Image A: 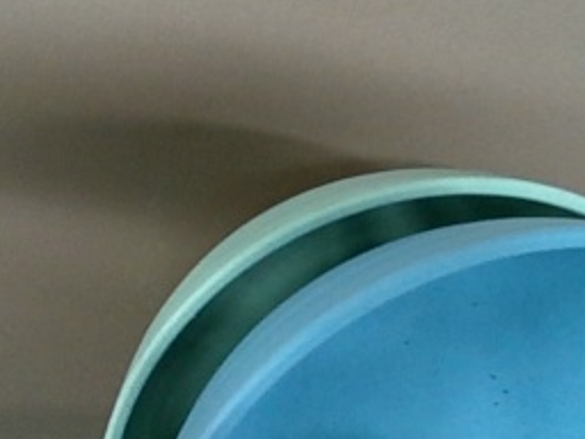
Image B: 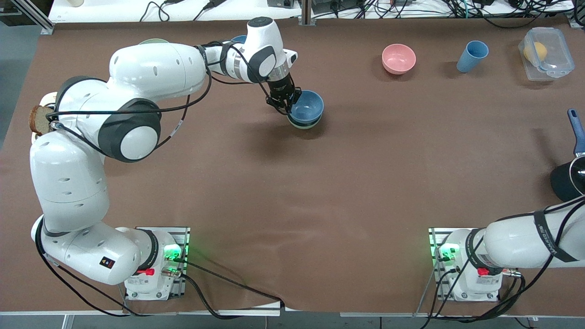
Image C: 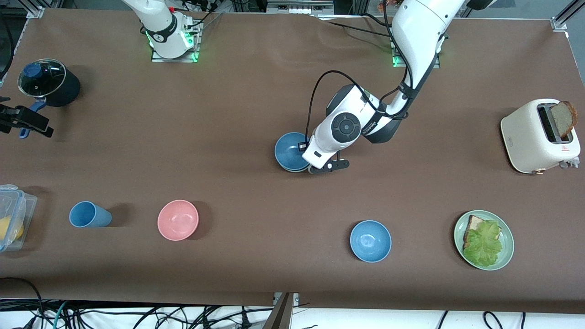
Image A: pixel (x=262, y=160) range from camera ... 20.5 centimeters
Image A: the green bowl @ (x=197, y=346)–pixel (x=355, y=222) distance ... 4.3 centimeters
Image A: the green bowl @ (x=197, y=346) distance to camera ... 18.8 centimeters
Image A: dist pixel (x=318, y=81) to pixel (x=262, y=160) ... 2.2 centimeters
